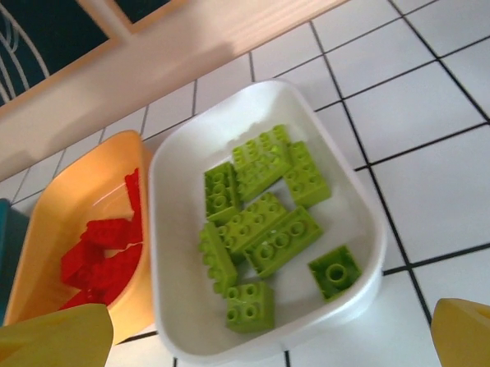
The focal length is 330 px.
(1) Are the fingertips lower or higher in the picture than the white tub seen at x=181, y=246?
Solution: lower
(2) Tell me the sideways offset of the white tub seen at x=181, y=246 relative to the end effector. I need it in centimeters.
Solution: 7.6 centimetres to the left
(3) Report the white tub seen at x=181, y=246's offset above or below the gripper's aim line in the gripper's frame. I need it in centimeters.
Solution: 9.6 centimetres down
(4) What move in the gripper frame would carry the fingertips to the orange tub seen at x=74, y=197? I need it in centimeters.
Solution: 25.2 centimetres to the left, then 11.4 centimetres down, then 31.5 centimetres forward
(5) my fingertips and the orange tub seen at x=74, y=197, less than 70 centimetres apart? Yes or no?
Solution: yes
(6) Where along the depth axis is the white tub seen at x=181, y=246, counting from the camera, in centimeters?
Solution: about 29.4 centimetres
